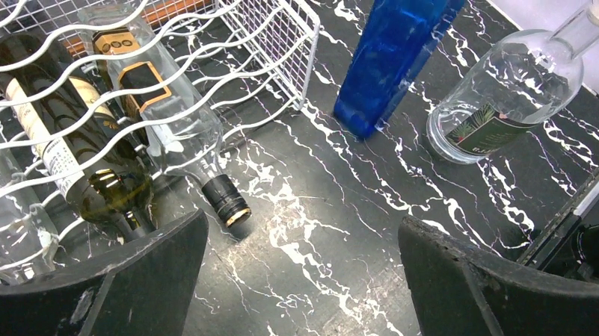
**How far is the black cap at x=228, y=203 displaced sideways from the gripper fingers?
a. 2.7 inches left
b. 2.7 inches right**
a

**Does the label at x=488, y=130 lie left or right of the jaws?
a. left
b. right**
b

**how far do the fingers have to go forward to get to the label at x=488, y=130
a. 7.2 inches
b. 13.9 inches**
a

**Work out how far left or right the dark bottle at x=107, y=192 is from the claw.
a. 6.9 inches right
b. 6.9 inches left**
b

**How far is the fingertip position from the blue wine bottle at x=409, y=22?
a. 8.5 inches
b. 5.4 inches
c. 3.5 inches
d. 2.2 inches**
a

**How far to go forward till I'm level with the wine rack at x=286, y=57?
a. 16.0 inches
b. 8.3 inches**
b

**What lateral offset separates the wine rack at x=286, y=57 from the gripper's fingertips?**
0.6 inches left.

